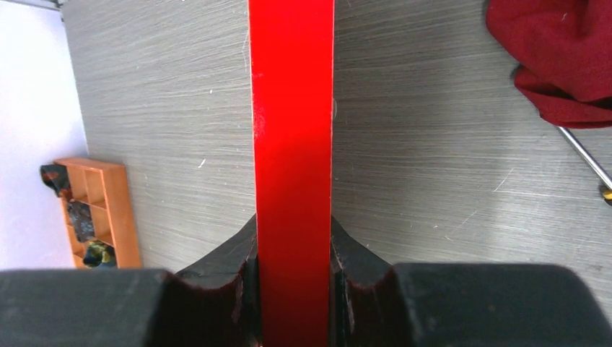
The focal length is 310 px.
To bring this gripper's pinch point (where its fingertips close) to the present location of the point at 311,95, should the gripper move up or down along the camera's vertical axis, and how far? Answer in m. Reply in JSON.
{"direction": "up", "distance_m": 0.038}

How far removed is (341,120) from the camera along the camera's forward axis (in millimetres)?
374

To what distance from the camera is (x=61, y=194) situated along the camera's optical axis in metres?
0.737

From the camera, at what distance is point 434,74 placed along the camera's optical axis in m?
0.308

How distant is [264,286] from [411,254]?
1.011 ft

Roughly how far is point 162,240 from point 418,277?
27.78 inches

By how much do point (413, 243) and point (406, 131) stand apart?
127 millimetres

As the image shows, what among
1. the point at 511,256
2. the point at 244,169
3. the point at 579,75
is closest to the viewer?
the point at 579,75

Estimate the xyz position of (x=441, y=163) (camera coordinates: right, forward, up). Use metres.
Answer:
(0.144, 0.322, 0.015)

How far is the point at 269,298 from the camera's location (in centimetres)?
9.2

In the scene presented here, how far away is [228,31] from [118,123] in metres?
0.367

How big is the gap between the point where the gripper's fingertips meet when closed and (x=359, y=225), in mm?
255

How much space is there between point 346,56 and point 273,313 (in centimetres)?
32.1

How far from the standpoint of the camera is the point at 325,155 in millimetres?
80

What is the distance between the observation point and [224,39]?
1.464 feet

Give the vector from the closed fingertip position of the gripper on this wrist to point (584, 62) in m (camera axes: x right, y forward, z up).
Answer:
(0.187, 0.052, 0.093)

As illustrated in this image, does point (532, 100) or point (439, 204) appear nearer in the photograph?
point (532, 100)

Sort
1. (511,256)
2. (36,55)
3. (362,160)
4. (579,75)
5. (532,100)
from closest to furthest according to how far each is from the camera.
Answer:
(579,75) → (532,100) → (511,256) → (362,160) → (36,55)

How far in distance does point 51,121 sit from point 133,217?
13.25 inches

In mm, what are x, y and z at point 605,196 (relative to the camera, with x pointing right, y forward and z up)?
(244, 249, -16)

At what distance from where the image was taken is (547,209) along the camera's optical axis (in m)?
0.280

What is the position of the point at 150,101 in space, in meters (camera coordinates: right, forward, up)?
(-0.282, 0.576, 0.141)

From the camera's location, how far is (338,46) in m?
0.356

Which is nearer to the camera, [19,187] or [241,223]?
[241,223]

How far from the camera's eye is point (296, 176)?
0.082 meters

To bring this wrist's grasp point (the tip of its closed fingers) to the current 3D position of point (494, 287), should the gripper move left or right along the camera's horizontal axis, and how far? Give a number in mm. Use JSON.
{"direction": "right", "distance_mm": 23}
